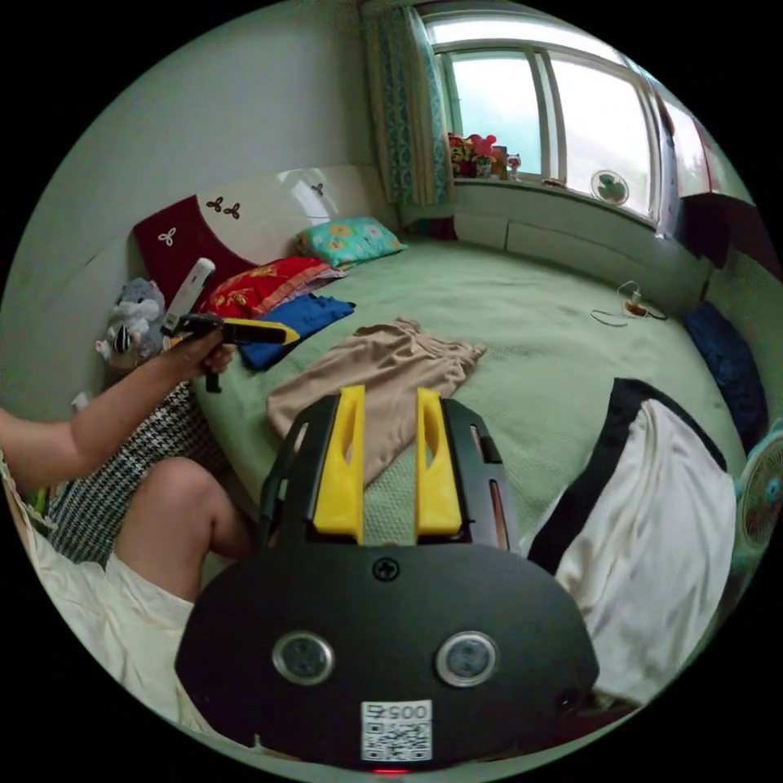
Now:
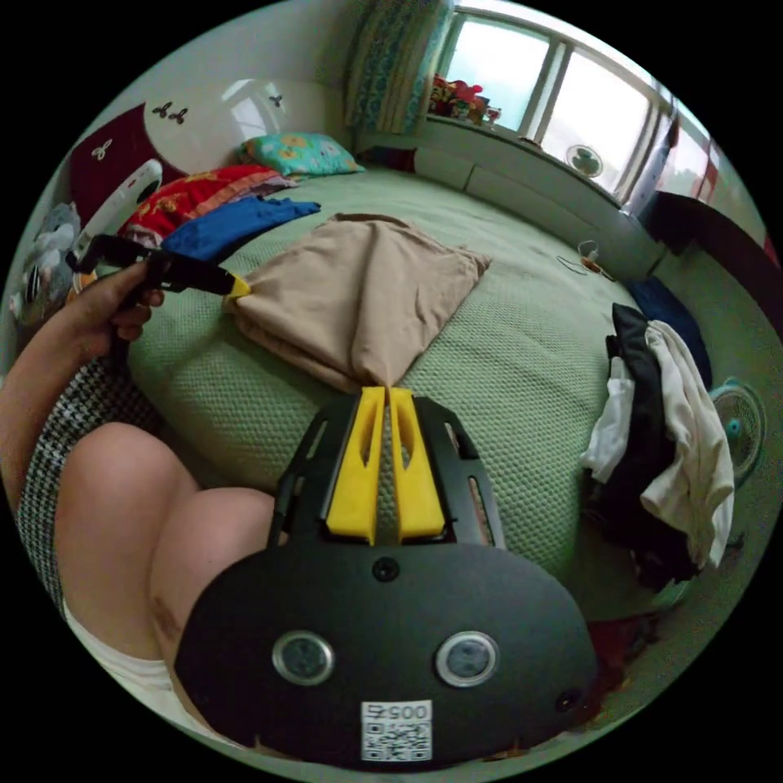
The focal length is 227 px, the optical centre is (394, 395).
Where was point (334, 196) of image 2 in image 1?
[373, 287]
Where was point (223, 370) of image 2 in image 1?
[266, 450]
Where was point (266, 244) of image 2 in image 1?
[308, 350]
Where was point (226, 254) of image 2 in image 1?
[275, 361]
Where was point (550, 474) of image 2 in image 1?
hidden
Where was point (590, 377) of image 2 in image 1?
[568, 470]
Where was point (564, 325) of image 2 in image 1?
[558, 409]
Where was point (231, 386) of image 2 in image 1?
[269, 462]
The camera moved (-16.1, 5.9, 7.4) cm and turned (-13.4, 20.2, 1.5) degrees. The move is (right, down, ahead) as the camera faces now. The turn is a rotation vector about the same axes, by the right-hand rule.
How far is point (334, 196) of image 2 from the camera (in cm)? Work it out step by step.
Same point in image 1: (373, 287)
Lens distortion: too large to triangulate
Depth by eye ≈ 54.3 cm
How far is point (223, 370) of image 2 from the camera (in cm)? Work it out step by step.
Same point in image 1: (266, 450)
Lens distortion: too large to triangulate
Depth by eye ≈ 21.5 cm
